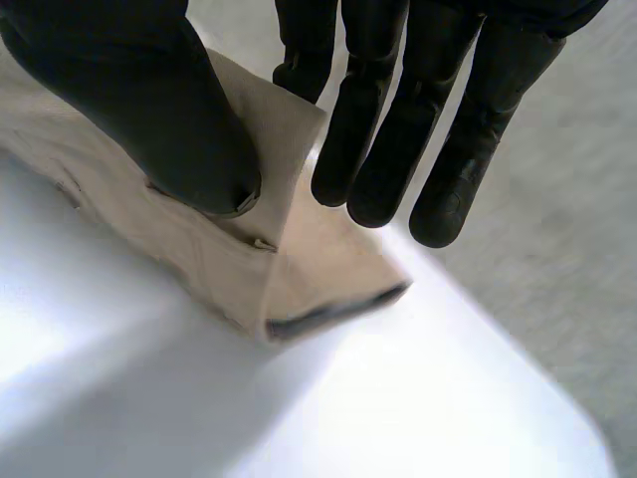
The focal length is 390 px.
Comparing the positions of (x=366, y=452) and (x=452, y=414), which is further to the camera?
(x=452, y=414)

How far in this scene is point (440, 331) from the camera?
442 mm

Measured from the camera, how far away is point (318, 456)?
22.8 cm

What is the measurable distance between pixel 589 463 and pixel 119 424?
0.526 meters

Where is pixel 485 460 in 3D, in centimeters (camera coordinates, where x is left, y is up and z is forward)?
(-14.3, -18.9, 32.6)

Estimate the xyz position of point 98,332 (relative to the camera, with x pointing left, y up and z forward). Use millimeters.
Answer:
(110, -49, 197)

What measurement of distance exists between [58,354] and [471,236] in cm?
53.0

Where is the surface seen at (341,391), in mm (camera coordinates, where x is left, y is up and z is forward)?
(-19, -110, 276)

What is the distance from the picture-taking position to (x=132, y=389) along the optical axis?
188mm

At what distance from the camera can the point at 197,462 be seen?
0.184m

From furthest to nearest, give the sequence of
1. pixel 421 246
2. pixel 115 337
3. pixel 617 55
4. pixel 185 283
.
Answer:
pixel 421 246
pixel 617 55
pixel 185 283
pixel 115 337

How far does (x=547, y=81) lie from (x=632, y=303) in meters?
0.306

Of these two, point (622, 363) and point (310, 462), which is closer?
point (310, 462)

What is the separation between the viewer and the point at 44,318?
0.185 metres

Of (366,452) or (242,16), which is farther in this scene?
(242,16)

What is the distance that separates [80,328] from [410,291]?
35.8 centimetres

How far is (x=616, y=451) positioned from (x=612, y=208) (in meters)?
0.346

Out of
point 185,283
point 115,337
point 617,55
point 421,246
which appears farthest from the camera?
point 421,246

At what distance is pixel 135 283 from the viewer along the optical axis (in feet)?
0.754

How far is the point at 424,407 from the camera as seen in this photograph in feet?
1.056

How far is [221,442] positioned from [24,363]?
97mm

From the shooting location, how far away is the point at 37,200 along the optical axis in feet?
0.739

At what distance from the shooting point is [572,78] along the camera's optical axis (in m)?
0.480
